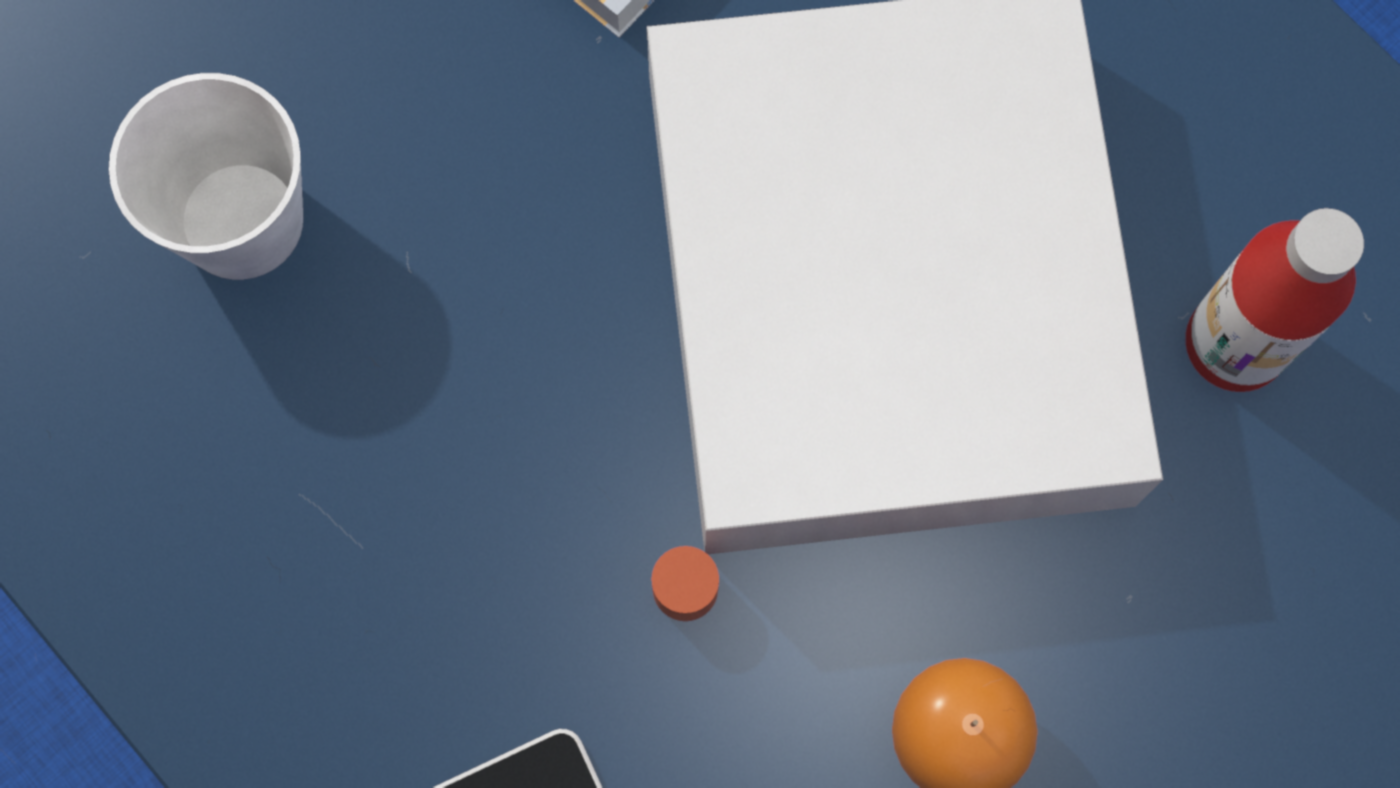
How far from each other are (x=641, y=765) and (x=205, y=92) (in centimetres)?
38.8

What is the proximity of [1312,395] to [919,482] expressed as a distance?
0.225m

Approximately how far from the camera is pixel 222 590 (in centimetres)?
105.5

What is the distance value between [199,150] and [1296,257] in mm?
537

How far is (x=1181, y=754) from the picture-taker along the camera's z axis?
3.403 feet

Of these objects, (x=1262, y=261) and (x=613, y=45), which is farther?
(x=613, y=45)

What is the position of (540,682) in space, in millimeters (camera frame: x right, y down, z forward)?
(-78, 141, 1045)

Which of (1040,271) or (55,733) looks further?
(55,733)

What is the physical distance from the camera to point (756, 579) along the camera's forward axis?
3.469ft

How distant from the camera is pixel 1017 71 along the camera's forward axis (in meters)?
1.054

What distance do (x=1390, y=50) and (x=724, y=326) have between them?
4.137 ft

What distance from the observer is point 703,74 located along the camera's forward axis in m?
1.052

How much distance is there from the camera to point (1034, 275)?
3.372ft

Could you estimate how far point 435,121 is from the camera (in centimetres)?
111.6

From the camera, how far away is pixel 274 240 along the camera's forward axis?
1044 mm

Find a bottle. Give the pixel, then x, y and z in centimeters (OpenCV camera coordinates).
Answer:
(1275, 300), at (25.9, -4.2, 96.4)

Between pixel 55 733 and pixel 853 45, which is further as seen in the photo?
pixel 55 733

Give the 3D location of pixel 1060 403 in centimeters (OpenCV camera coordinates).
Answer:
(17.0, 0.4, 101.2)

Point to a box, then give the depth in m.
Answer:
(897,271), 1.028 m
